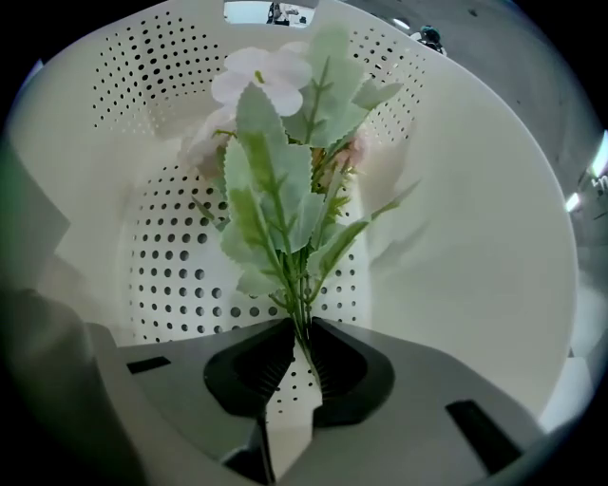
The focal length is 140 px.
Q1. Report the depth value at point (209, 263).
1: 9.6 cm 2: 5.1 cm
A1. 1

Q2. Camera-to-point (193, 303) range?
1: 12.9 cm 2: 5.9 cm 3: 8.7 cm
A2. 3

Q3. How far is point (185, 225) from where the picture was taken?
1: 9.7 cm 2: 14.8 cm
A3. 1

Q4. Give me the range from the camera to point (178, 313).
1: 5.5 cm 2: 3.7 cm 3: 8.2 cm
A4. 3

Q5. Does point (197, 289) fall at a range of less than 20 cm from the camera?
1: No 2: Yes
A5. 2

